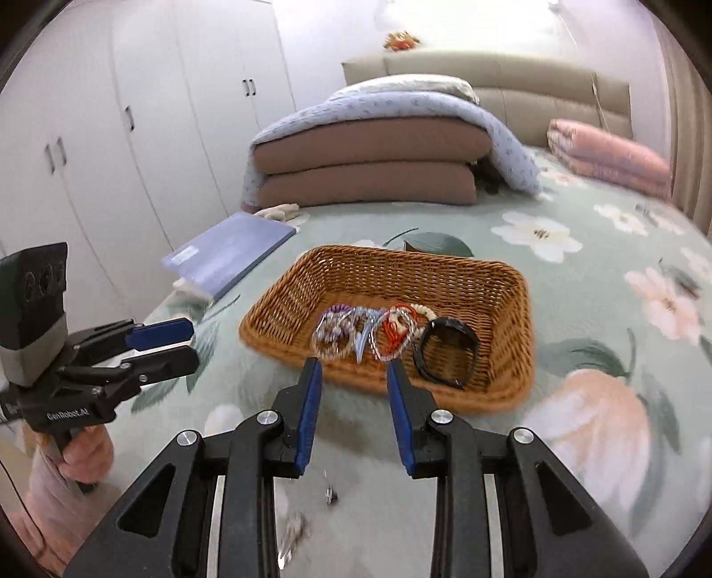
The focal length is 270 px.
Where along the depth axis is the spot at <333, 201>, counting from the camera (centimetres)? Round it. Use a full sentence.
Along the camera's viewing axis, the spot at <333, 201> is 68 centimetres out.
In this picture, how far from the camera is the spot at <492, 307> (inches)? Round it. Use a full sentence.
The camera is separated from the spot at <492, 307> by 12 inches.
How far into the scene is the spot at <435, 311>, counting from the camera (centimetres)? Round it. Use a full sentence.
In camera coordinates, the spot at <435, 311> has a depth of 32 centimetres.
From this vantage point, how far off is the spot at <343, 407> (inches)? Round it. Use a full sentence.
The spot at <343, 407> has a depth from the camera of 10 inches.
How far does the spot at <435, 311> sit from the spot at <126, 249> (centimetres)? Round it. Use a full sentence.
A string stretched from the spot at <126, 249> to the spot at <435, 311> would measure 119 centimetres.
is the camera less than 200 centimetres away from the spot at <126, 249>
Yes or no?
yes
